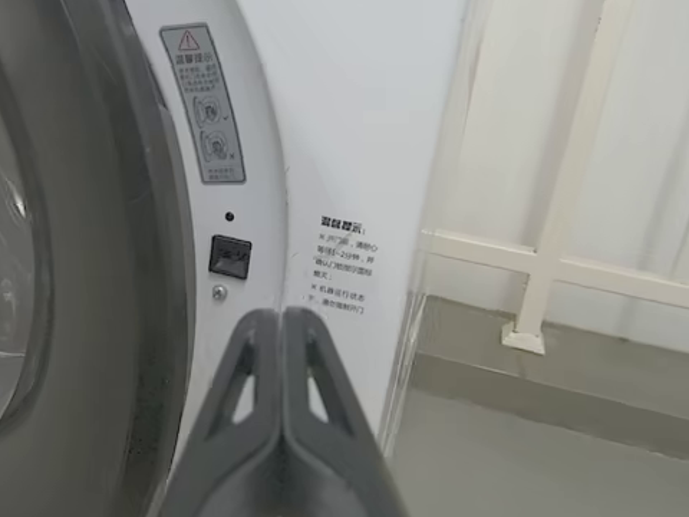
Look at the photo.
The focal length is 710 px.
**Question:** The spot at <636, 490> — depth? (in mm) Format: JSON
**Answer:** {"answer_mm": 987}

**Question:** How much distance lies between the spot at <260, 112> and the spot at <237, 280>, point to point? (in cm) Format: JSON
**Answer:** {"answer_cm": 9.1}

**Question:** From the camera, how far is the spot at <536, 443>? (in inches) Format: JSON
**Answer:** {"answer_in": 41.0}

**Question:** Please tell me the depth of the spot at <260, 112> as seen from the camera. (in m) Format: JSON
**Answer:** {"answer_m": 0.334}

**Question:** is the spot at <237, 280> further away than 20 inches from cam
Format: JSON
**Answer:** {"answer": false}

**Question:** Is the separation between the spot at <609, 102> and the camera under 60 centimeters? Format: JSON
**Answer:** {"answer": false}

